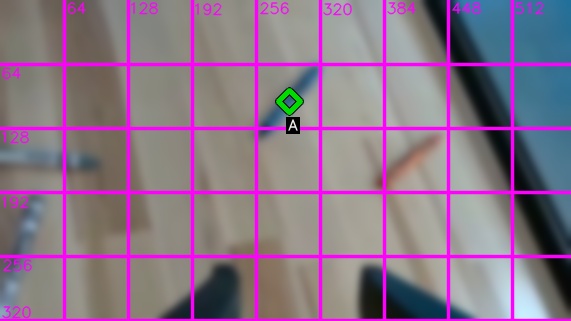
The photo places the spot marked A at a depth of 35 centimeters.
